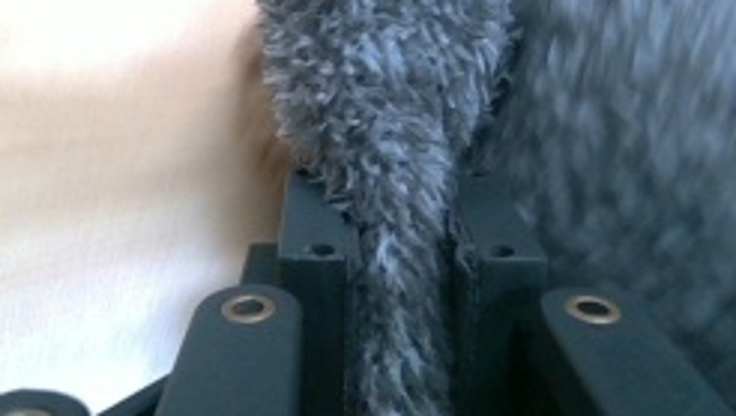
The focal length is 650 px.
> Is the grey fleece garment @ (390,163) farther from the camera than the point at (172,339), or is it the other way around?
the point at (172,339)
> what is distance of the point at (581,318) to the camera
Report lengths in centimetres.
7.6 cm
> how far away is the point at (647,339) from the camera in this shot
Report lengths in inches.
2.8 in
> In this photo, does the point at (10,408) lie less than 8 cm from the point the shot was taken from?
yep
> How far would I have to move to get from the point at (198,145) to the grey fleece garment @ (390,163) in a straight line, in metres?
0.120 m
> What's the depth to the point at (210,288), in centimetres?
18.0 cm
